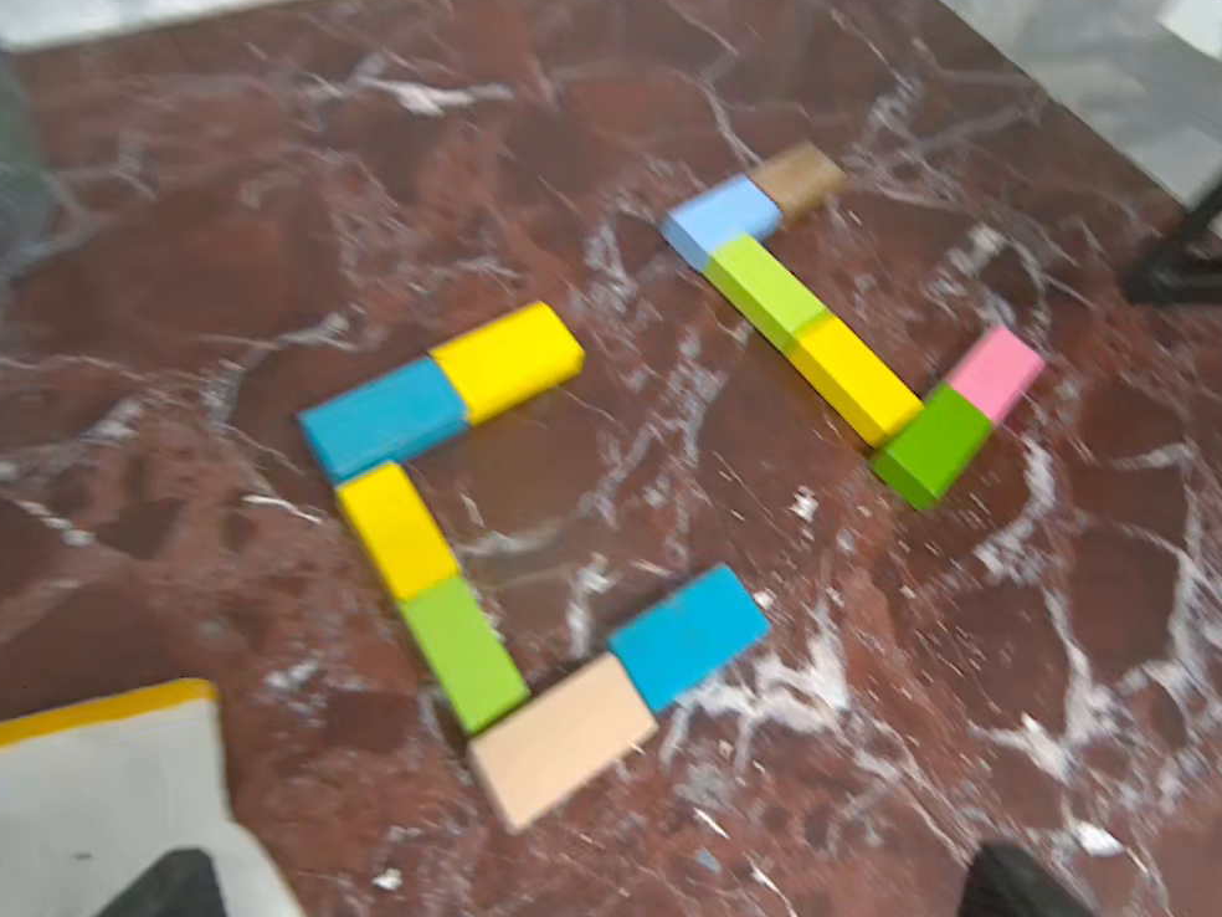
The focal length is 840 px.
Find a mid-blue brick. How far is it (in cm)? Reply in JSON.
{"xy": [733, 210], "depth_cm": 45.0}
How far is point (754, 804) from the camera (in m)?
0.302
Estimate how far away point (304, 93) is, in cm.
44.7
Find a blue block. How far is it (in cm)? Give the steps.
Position in the image: (708, 619)
Endpoints: (630, 676), (748, 593)
Size in pixels = √((748 − 630)² + (676 − 593)²) = 144 px
Real size ≈ 5.7 cm
Distance = focal length × real size ÷ size in pixels = 840 × 5.7 ÷ 144 = 33.2 cm
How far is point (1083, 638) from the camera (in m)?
0.369
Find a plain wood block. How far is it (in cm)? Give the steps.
Position in the image: (584, 722)
Endpoints: (485, 790), (637, 691)
Size in pixels = √((637 − 485)² + (790 − 691)²) = 181 px
Real size ≈ 6.1 cm
Distance = focal length × real size ÷ size in pixels = 840 × 6.1 ÷ 181 = 28.3 cm
